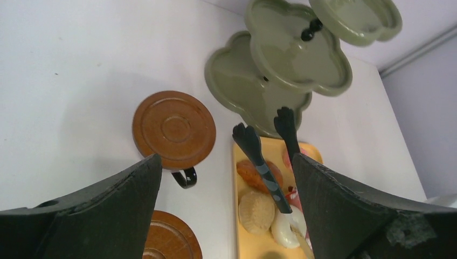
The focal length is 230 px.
(1) Quick check: is the brown saucer seen at (173,122) within 300mm of the fingertips on the gripper, as the crow flies?
Solution: yep
(2) Looking at the image, is the white donut to the left or to the right of the gripper's fingertips?
Solution: right
(3) vertically in the picture, does the brown saucer seen at (173,122) go down or up to reach the brown bun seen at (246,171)?
Solution: down
